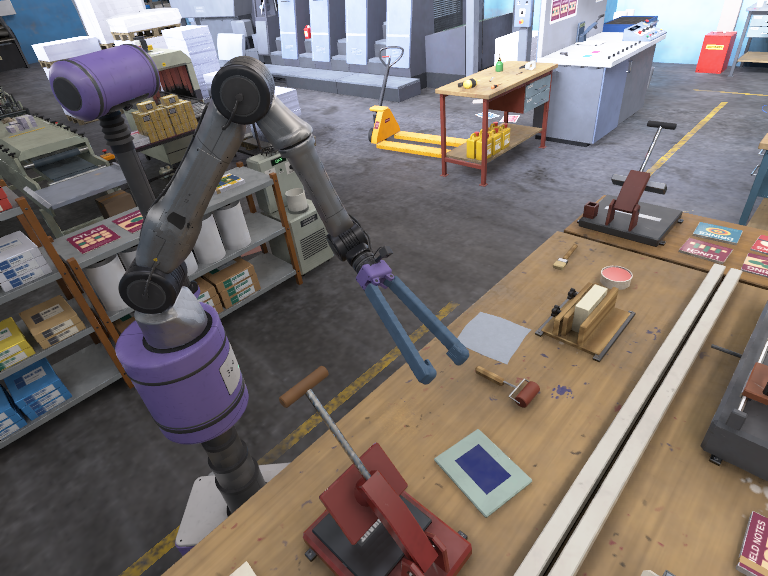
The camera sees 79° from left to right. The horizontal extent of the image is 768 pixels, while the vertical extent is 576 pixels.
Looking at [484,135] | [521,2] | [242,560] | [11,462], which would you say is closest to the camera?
[242,560]

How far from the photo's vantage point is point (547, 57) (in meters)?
5.04

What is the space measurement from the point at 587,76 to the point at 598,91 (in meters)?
0.19

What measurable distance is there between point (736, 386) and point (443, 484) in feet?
2.62

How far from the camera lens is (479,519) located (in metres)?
1.12

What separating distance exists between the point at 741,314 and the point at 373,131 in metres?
4.83

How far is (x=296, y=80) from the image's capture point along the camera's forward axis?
29.563 feet

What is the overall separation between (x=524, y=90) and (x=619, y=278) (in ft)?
11.51

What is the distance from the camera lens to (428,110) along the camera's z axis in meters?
7.03

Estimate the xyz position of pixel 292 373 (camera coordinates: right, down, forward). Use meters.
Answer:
(-0.550, 0.514, 2.822)

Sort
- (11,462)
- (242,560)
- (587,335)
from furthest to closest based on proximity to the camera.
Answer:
(11,462) > (587,335) > (242,560)

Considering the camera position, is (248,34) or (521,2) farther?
(248,34)

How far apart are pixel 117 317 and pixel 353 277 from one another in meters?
1.60

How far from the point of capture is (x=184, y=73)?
5612 mm

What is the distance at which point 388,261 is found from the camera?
373.1cm

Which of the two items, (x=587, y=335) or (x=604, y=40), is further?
(x=604, y=40)

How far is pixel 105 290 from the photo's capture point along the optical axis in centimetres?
257.8

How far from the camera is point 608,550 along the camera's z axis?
3.401 feet

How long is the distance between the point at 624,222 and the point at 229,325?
2.51m

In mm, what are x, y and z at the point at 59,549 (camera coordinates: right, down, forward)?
(-1437, 1158, 2077)

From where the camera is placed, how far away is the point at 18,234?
2.40 m

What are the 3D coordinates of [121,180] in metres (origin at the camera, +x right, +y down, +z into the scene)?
(-2.119, -0.868, 3.785)
